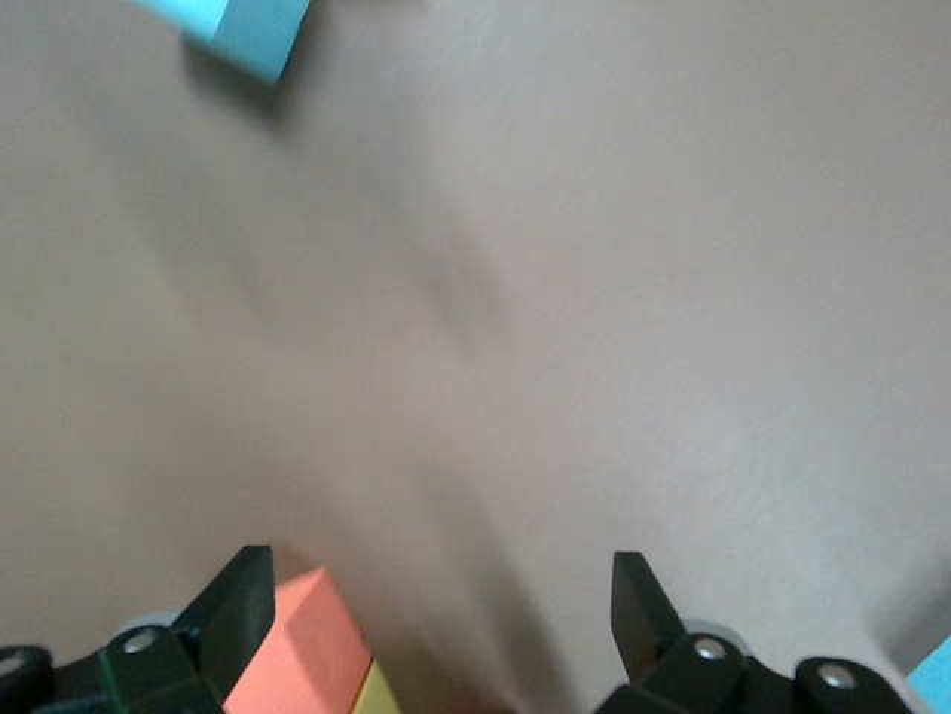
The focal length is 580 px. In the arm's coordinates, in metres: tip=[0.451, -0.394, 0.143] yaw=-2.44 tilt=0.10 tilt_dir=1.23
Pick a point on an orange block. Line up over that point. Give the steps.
Orange block: pixel (308, 668)
Going straight down, the gripper lands at: (484, 440)
Offset right in the picture ≈ -0.084 m
Offset up in the picture ≈ -0.101 m
Picture right, in the arm's axes = (cos(yaw), sin(yaw)) = (cos(-2.44), sin(-2.44)) = (-0.764, -0.645)
Picture up, in the arm's axes = (-sin(yaw), cos(yaw)) = (0.645, -0.764)
Move = offset right * picture right + offset up * picture up = -0.084 * (-0.764, -0.645) + (-0.101) * (0.645, -0.764) = (-0.001, 0.131) m
Goal = tip + move = (0.451, -0.394) + (-0.001, 0.131) = (0.450, -0.263) m
Distance to move = sqrt((-0.001)^2 + 0.131^2) = 0.131 m
Lined up before the move (within 0.02 m)? 0.131 >= 0.02, so no
